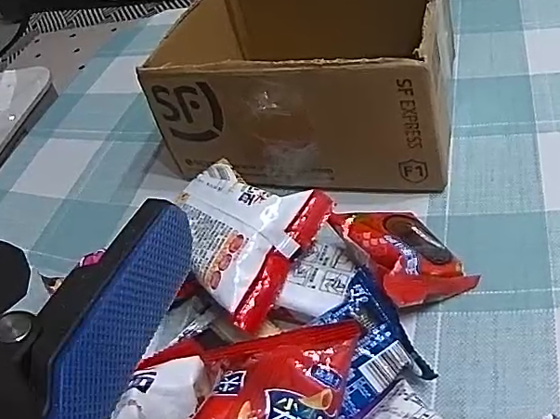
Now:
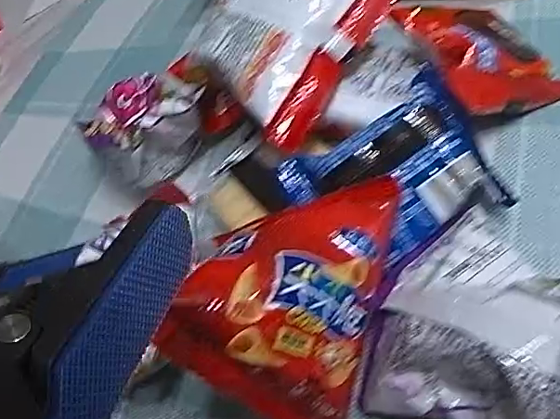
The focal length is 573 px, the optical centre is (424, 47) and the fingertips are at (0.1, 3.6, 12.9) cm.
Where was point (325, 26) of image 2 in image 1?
[276, 231]
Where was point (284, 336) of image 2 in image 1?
out of view
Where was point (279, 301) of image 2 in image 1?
out of view
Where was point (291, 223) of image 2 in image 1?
[272, 363]
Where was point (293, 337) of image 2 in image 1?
out of view
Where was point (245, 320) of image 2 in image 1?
out of view
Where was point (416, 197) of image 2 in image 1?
[358, 375]
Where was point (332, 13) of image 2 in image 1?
[281, 220]
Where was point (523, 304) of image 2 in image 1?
out of view
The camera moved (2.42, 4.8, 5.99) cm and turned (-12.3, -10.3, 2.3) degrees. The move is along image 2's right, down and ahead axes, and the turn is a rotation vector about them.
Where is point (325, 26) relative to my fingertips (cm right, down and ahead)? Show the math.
Same point in image 1: (276, 231)
Lens distortion: too large to triangulate
Depth ≈ 26.7 cm
Right of the camera = (x - centre x) · depth / focal length = (325 - 424) · 26.7 / 573 = -4.6 cm
Down from the camera = (y - centre y) · depth / focal length = (26 - 47) · 26.7 / 573 = -1.0 cm
From the fingertips = (right, down, depth) - fingertips = (-4.6, -1.0, 26.7) - (0.1, 3.6, 12.9) = (-4.7, -4.6, 13.8) cm
Between the fingers? no
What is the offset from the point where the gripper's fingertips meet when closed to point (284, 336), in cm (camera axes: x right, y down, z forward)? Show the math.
Same point in image 1: out of view, so can't triangulate
Depth ≈ 17.0 cm
Right of the camera ≈ -4.7 cm
Down from the camera ≈ 9.7 cm
From the fingertips = (right, down, depth) - fingertips = (-4.7, 9.7, 17.0) - (0.1, 3.6, 12.9) = (-4.8, 6.1, 4.1) cm
Between the fingers? no
